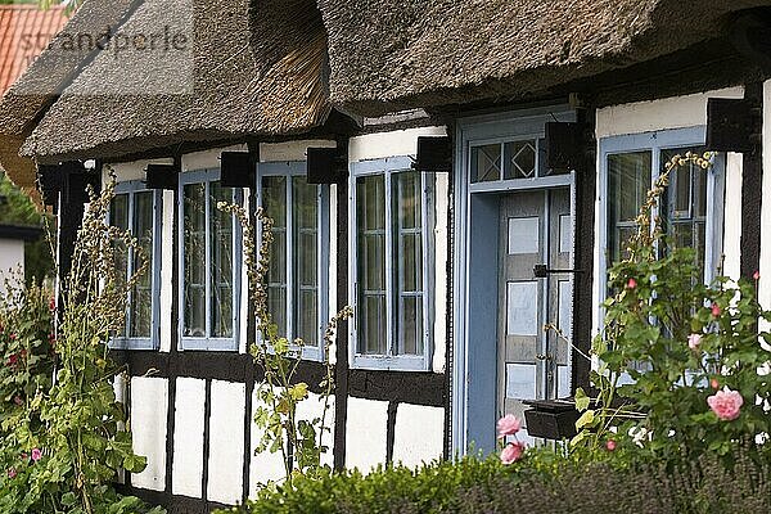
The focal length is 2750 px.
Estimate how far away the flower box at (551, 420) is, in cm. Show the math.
Edge pixels: (523, 414), (580, 414)
True size ~ 26.2 cm
Size in the image = 580 - 523 = 57 px
Distance = focal length * true size / size in the image = 2750 * 26.2 / 57 = 1264.0 cm
